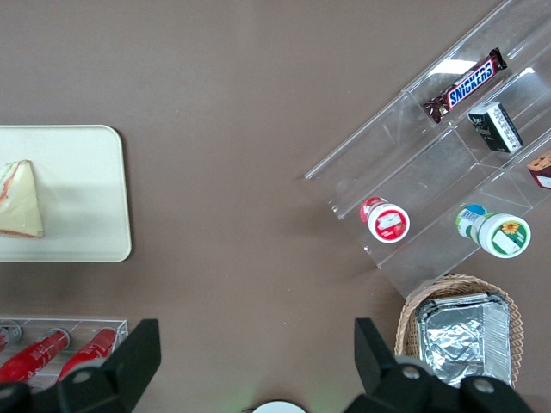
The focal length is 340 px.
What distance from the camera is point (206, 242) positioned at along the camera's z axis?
646 mm

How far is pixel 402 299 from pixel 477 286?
0.433 ft

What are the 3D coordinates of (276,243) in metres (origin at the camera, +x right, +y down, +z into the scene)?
(-0.007, 0.073, 0.639)

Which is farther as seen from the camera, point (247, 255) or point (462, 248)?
point (247, 255)

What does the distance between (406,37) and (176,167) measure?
1.471 feet

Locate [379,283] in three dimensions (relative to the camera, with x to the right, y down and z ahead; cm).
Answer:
(18.7, 15.2, 65.1)

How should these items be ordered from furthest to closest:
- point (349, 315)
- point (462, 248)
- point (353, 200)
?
point (349, 315) > point (353, 200) > point (462, 248)

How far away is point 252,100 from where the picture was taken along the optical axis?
58.9cm

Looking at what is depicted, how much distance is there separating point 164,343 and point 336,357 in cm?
34.6

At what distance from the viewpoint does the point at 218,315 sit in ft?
2.219

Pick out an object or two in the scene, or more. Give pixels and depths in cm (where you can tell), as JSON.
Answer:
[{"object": "sandwich", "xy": [19, 201]}, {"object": "tray", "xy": [86, 190], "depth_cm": 63.1}]

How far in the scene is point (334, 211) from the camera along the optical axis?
61.9 centimetres

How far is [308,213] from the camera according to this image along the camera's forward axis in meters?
0.625

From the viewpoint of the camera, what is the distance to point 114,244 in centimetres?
65.0

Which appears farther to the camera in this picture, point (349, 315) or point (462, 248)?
point (349, 315)

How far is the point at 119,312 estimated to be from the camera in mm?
689

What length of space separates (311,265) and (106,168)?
415mm

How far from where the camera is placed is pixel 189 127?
60.3 cm
